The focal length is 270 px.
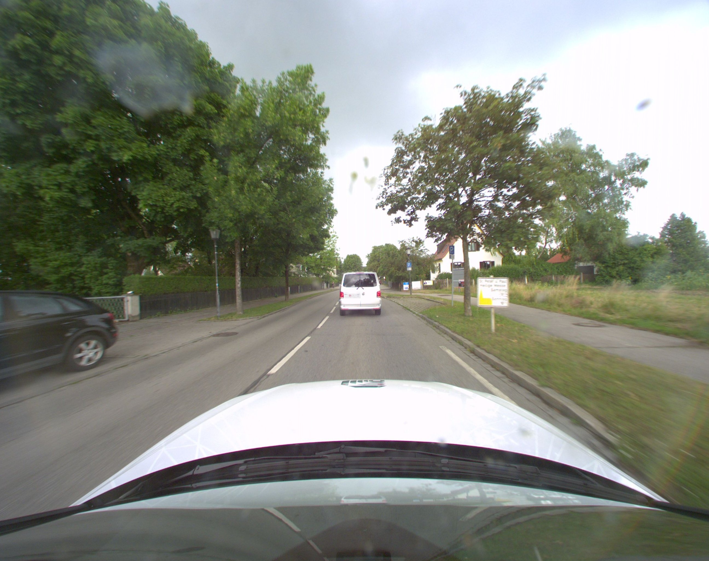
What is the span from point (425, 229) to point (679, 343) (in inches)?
248

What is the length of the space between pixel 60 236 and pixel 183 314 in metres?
6.54

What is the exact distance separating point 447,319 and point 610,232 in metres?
26.5

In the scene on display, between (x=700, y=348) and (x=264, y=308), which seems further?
(x=264, y=308)

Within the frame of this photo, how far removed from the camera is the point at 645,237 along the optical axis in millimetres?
26070

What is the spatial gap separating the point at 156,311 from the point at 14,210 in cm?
833

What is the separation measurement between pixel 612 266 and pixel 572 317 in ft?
86.1

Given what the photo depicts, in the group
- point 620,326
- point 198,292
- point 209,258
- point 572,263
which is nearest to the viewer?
point 620,326

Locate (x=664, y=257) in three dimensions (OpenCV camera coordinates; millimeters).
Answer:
(29220, -2073, 25380)

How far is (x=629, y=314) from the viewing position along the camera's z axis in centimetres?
829

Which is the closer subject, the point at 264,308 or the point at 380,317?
the point at 380,317

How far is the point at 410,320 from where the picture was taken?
10.2 metres

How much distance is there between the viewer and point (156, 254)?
44.5 ft

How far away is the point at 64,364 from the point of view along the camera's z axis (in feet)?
16.0

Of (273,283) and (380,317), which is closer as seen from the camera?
(380,317)

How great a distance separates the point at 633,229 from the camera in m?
24.7

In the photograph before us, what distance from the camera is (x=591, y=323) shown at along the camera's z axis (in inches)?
324

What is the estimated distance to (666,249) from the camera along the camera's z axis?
28.8 m

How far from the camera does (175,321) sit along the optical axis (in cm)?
1184

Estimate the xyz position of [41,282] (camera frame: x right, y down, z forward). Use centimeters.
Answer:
(-1530, 18, 1276)

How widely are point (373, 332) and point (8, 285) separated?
56.7ft

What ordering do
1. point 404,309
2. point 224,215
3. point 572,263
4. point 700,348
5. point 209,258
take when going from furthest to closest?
point 572,263
point 209,258
point 404,309
point 224,215
point 700,348

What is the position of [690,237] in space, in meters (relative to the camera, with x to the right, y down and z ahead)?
(33.26, -4.13, 26.65)
